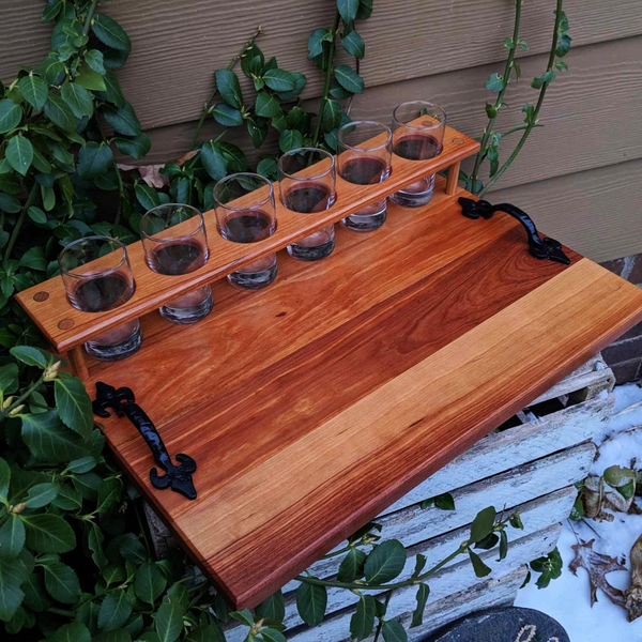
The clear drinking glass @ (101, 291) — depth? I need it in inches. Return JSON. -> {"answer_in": 34.8}
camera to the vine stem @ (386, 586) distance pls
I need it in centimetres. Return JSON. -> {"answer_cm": 90.6}
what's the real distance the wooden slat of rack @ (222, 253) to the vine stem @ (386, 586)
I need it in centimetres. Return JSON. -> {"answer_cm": 29.5}
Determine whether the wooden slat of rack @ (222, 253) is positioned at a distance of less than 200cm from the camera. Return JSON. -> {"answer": true}
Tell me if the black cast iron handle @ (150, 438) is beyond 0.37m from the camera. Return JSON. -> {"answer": true}
